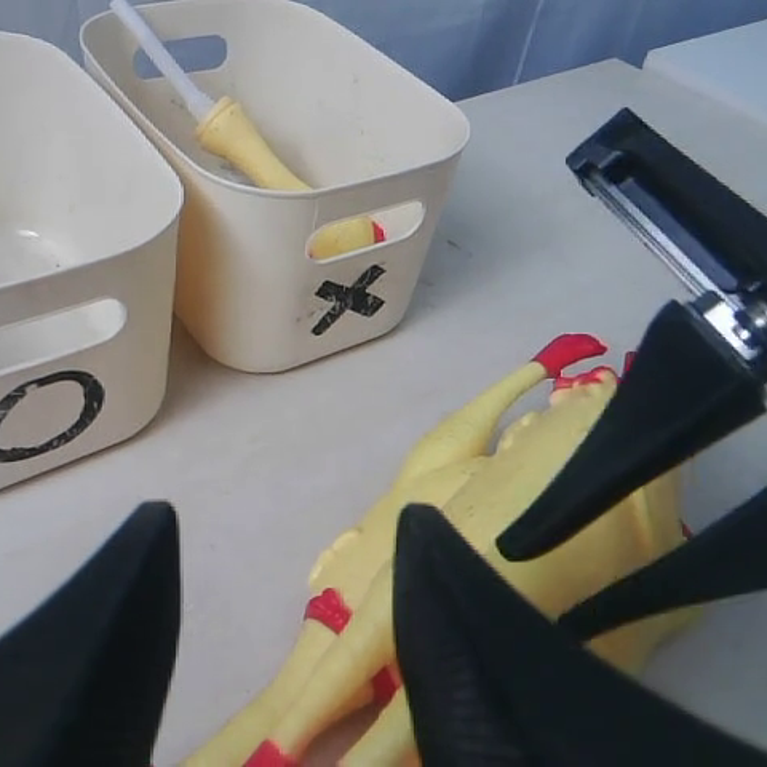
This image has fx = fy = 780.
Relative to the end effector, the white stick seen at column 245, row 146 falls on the left.
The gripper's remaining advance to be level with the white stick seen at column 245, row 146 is 44.0 centimetres.
